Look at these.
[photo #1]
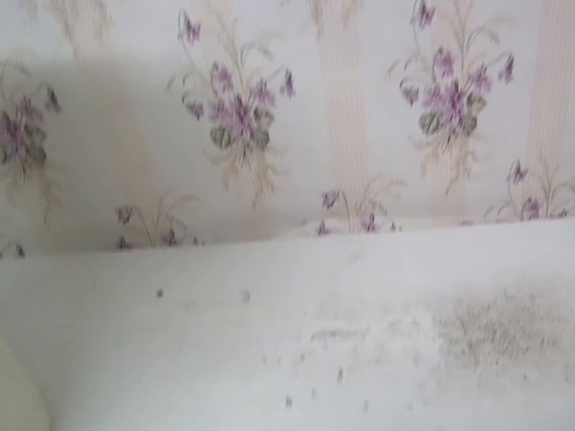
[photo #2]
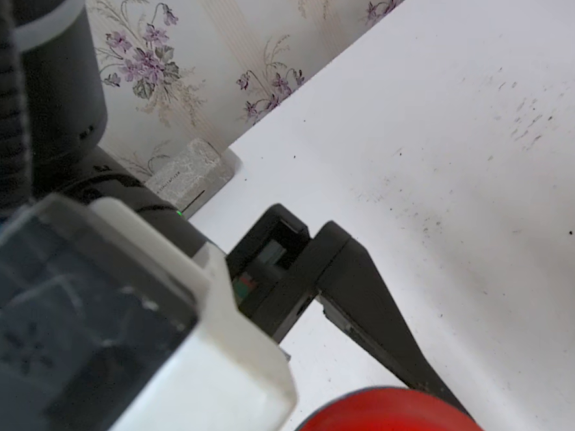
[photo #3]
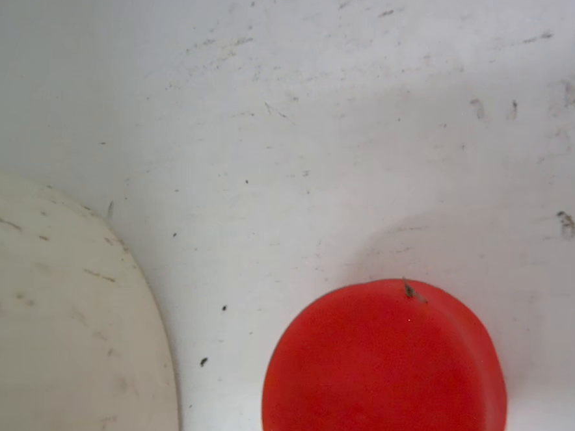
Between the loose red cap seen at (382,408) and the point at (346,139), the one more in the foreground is the loose red cap seen at (382,408).
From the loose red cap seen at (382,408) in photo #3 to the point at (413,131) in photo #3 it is 90 millimetres.
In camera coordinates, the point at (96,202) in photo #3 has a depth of 222 millimetres.
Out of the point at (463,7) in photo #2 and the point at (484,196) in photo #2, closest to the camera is the point at (484,196) in photo #2.
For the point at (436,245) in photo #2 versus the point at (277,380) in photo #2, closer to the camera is the point at (277,380) in photo #2.
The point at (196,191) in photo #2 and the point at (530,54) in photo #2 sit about 438 millimetres from each other.
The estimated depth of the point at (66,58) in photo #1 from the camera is 512 millimetres.
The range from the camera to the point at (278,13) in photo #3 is 195 millimetres.
